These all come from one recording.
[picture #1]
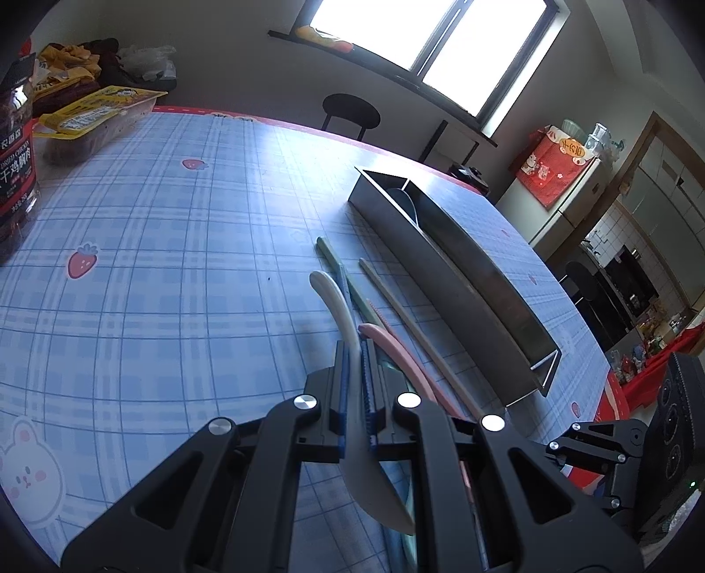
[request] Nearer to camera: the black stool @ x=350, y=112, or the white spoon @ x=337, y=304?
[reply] The white spoon.
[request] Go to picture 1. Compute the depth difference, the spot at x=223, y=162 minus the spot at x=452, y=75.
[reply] -938 mm.
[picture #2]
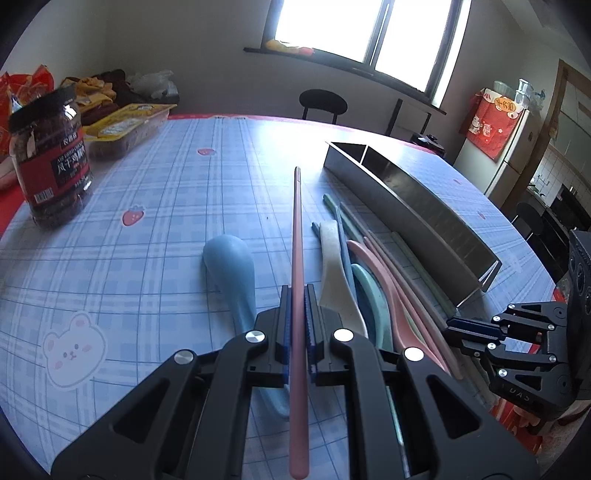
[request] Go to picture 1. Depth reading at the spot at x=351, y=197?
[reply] 296 mm.
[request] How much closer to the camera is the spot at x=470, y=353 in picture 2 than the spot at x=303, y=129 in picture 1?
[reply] 308 mm.
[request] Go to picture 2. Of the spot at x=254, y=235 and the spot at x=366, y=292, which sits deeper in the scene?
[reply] The spot at x=254, y=235.
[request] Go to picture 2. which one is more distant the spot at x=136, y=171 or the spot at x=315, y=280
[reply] The spot at x=136, y=171.
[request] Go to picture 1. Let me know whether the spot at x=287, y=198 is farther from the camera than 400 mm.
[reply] No.
